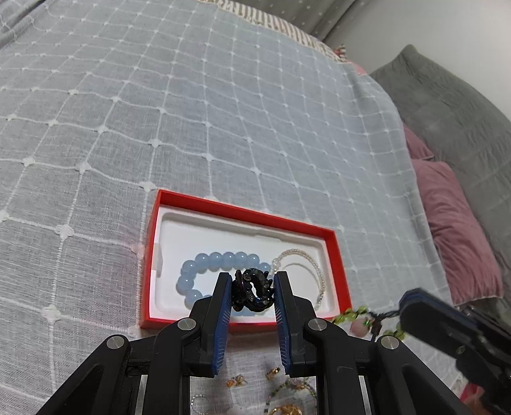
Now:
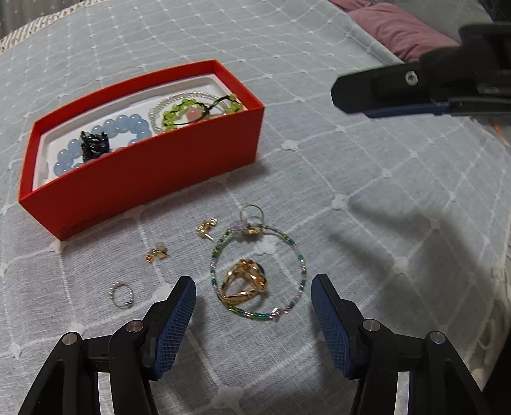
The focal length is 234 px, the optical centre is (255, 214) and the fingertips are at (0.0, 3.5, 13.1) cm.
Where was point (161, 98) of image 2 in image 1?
[281, 244]
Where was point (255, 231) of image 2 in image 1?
[302, 386]
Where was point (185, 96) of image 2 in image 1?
[299, 254]
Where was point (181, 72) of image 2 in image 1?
[306, 228]
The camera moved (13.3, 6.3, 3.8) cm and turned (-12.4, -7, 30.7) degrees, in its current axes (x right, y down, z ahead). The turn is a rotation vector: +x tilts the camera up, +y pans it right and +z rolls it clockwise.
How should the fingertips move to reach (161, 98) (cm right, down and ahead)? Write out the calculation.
Same point in image 1: (281, 244)
Lens distortion: too large to triangulate
Estimated depth ≈ 17.4 cm
Right of the camera ≈ -8.2 cm
Down from the camera ≈ -10.1 cm
Offset = (right, down, depth) - fingertips = (-8.2, -10.1, 17.4) - (0.0, 3.5, 13.1) = (-8.2, -13.6, 4.3) cm
Between the fingers? no
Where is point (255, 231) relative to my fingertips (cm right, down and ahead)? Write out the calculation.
Same point in image 1: (302, 386)
Lens distortion: too large to triangulate
Estimated depth ≈ 16.2 cm
Right of the camera = (x - centre x) * depth / focal length = (255 - 255) * 16.2 / 234 = 0.0 cm
Down from the camera = (y - centre y) * depth / focal length = (231 - 214) * 16.2 / 234 = 1.2 cm
Offset = (right, down, depth) - fingertips = (0.0, 1.2, 16.2) - (0.0, 3.5, 13.1) = (0.0, -2.3, 3.1) cm
Between the fingers? no
